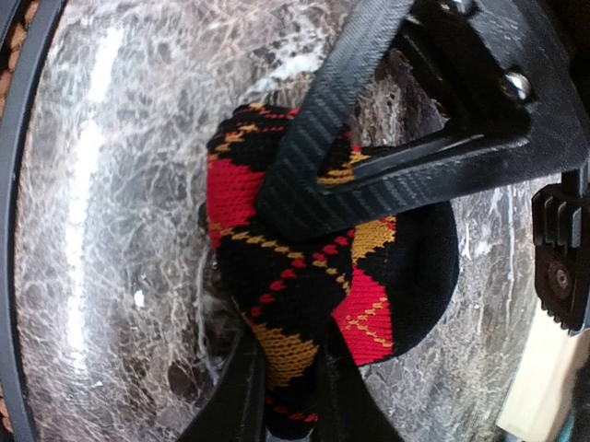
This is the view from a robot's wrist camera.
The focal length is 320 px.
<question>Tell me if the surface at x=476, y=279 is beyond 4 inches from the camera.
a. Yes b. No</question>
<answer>a. Yes</answer>
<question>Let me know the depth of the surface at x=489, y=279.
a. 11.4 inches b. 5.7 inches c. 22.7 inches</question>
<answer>b. 5.7 inches</answer>
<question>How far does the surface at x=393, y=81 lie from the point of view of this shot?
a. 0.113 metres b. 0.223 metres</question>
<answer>a. 0.113 metres</answer>
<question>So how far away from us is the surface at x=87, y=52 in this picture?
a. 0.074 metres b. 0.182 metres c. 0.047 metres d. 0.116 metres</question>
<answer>a. 0.074 metres</answer>
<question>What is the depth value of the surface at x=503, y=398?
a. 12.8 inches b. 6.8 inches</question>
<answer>b. 6.8 inches</answer>
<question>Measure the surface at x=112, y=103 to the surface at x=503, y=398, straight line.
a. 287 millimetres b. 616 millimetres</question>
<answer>a. 287 millimetres</answer>
